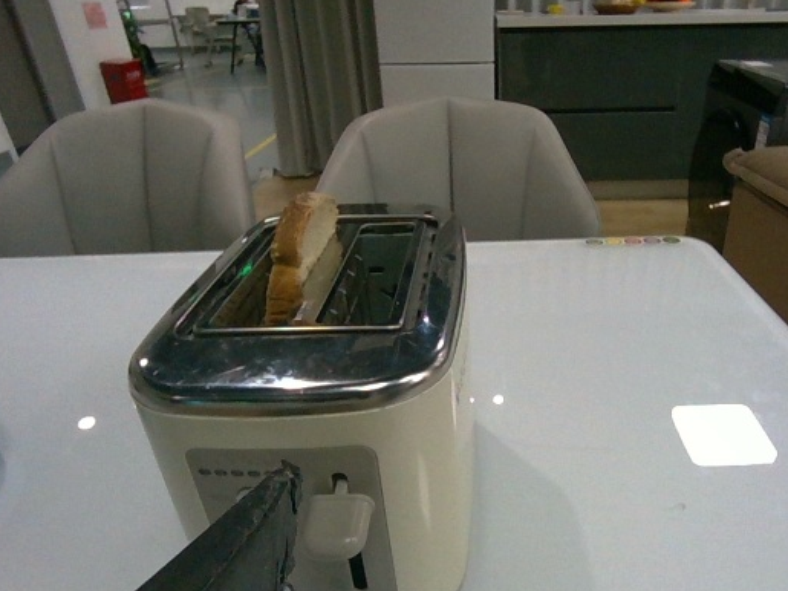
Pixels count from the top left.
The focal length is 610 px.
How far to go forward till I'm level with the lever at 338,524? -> About 10.1 centimetres.
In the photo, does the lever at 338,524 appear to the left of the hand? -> Yes.
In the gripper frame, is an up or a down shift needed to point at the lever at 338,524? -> Down.
